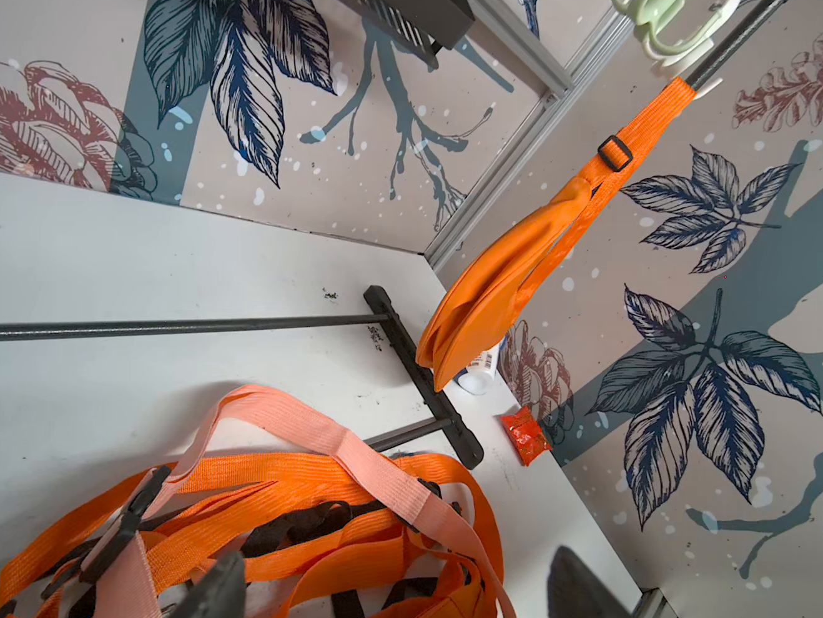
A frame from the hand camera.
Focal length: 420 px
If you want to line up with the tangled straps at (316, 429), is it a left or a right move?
I'd say left.
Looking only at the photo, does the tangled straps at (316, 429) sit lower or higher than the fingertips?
In the photo, the tangled straps at (316, 429) appears higher than the fingertips.
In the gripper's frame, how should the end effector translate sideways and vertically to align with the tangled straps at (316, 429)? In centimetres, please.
Move the gripper 8.2 cm to the left and 20.5 cm down.
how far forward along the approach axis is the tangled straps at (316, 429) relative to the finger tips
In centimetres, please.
29.3 cm along the approach axis.
